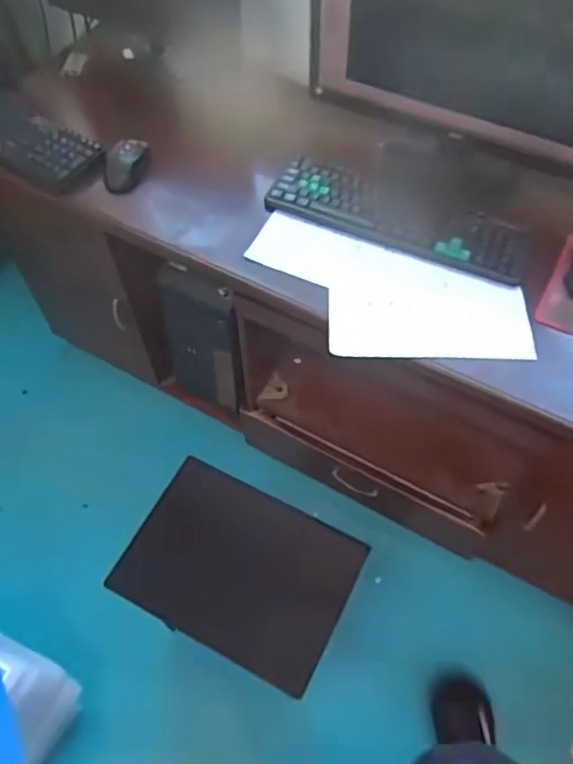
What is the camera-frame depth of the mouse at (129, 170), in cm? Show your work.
Opposite edges: (125, 139), (125, 194)
Physical span across the view ≈ 9.4 cm
Span in the image = 194 − 139 = 55 px
Focal length ≈ 620 px
Depth = focal length × physical span ÷ span in the image = 620 × 9.4 ÷ 55 = 106.0 cm
